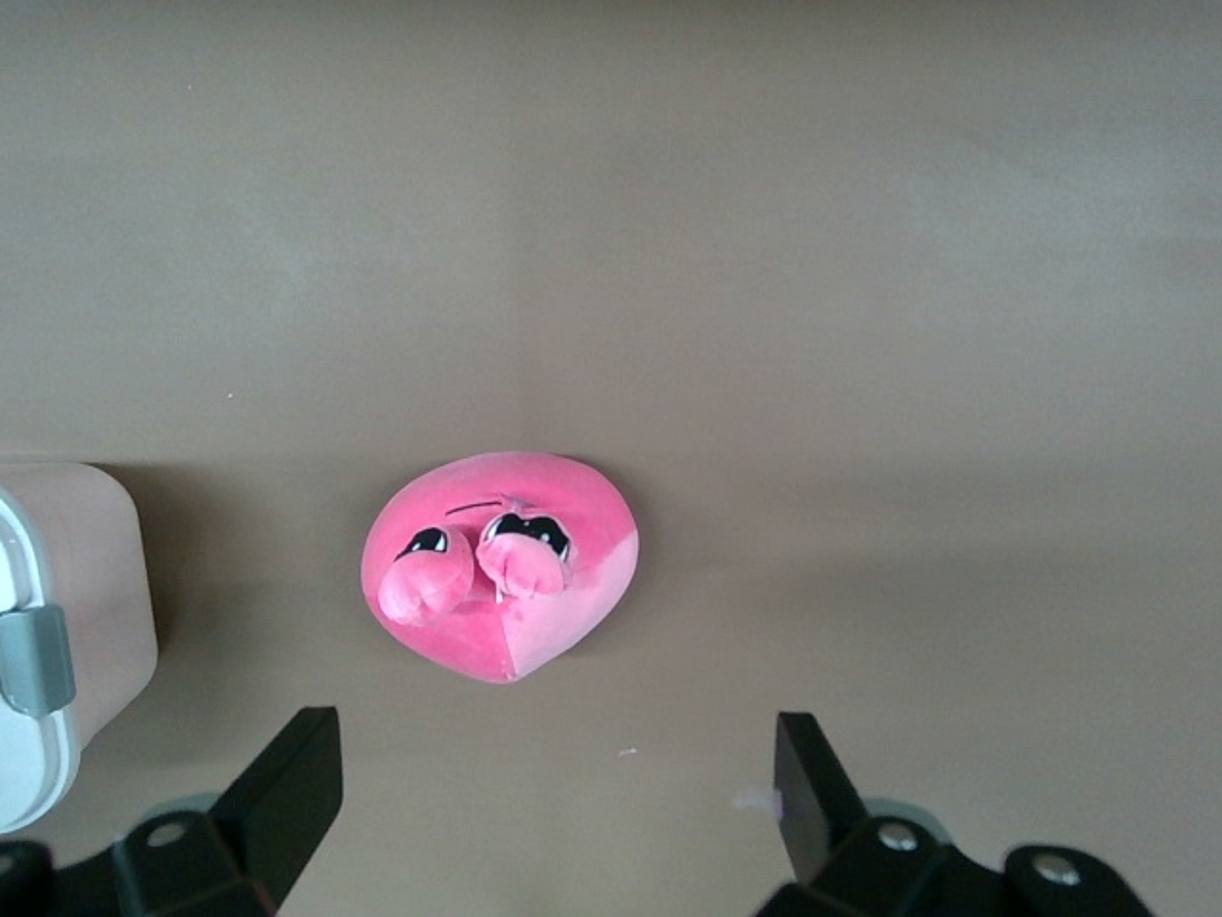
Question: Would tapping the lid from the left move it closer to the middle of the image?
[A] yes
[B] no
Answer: [A]

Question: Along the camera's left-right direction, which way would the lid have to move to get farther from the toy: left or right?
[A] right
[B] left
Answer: [B]

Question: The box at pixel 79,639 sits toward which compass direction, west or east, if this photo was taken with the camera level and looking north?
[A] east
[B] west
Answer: [B]

